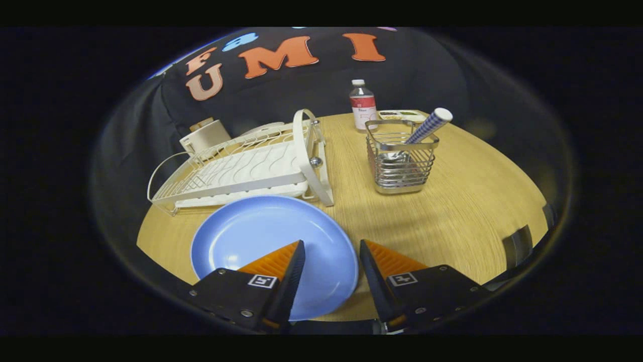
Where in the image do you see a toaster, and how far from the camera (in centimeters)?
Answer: No toaster in view, so I can't say.
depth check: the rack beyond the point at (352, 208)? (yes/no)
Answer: Yes.
